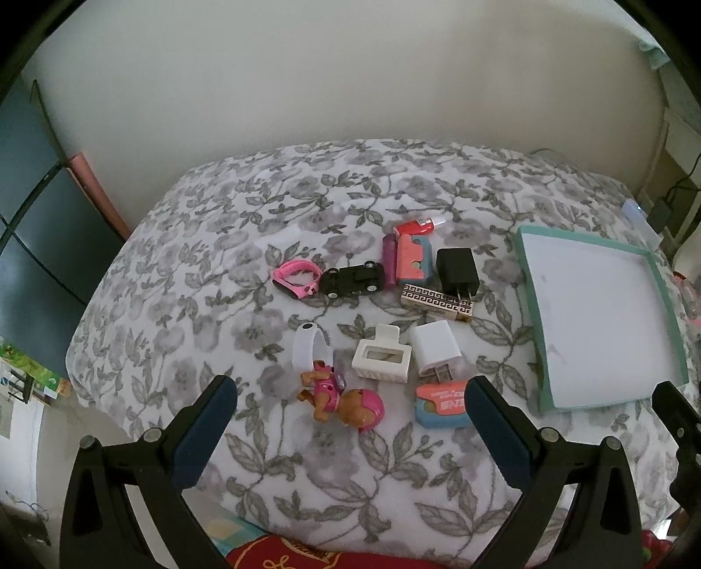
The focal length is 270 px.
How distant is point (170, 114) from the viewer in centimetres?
55.6

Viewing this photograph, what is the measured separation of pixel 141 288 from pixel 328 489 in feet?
1.598

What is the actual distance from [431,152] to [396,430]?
0.504 metres

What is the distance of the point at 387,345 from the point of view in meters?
0.254

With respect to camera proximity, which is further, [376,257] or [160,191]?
[160,191]

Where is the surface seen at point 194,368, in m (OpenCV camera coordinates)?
(-0.201, 0.088, 0.301)

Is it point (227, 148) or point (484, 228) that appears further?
point (227, 148)

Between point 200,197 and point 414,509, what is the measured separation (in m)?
0.718

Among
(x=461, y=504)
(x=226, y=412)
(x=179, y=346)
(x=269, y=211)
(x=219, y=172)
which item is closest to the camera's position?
(x=226, y=412)

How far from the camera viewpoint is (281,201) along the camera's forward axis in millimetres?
458

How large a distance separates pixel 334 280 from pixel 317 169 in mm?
313

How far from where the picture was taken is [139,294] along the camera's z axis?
408 mm

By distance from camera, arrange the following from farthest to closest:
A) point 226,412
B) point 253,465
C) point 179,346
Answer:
point 179,346 → point 253,465 → point 226,412

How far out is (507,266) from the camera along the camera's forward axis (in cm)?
30.2

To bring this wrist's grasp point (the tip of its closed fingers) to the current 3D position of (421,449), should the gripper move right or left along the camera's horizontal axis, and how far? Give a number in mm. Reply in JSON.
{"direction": "right", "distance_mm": 67}

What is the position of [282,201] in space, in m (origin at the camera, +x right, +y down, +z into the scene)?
(-0.122, -0.180, 0.458)

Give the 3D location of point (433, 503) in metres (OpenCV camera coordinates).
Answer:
(0.076, 0.182, 0.182)

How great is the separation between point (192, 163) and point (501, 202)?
2.959ft

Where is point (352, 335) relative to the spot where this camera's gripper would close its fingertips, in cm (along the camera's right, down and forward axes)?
(0.4, 0.3, 16.1)

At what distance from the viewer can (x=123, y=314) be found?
0.390 metres

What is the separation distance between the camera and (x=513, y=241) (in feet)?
1.049

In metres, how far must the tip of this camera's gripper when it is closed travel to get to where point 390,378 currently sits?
0.126

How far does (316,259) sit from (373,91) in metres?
0.431

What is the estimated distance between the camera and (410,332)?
25.8 cm

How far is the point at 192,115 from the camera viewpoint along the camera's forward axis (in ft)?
1.838

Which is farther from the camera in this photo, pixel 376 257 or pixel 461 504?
pixel 376 257

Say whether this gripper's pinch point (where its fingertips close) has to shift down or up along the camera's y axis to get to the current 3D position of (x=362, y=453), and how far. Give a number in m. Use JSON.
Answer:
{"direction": "down", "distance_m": 0.107}
